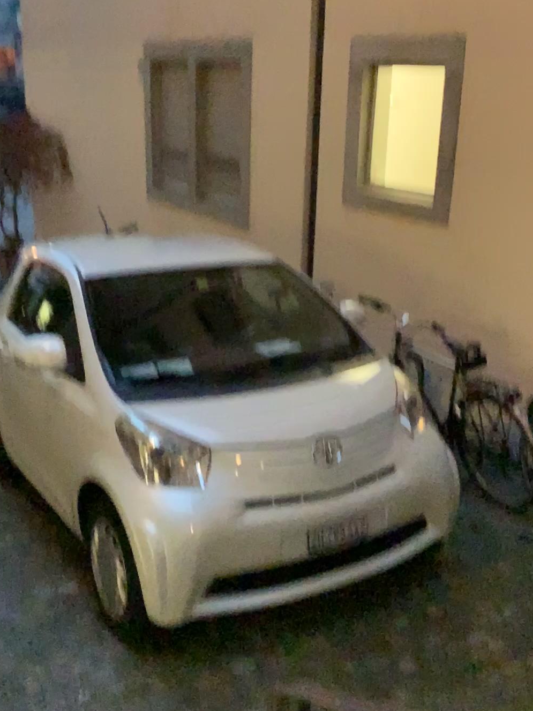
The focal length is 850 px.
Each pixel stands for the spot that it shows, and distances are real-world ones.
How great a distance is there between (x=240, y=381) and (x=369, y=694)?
1.43 metres

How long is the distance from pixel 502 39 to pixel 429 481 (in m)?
2.63

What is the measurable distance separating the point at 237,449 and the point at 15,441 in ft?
5.11

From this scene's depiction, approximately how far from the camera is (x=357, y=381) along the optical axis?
3950mm

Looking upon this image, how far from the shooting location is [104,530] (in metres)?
3.62

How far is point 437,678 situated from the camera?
3315 mm

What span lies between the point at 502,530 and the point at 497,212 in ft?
5.96

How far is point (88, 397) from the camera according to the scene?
11.8 feet

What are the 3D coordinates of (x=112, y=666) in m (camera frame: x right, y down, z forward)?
(-0.61, 1.23, 3.40)

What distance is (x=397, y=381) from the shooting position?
4185 millimetres

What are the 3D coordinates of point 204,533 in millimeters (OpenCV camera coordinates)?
(-239, 693, 3327)

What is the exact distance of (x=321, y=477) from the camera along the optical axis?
3.53m

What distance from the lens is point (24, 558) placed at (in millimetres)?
4211

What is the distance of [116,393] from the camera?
370 centimetres

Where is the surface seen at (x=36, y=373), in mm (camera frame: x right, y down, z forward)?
(-1027, 79, 3809)

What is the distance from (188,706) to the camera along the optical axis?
317cm
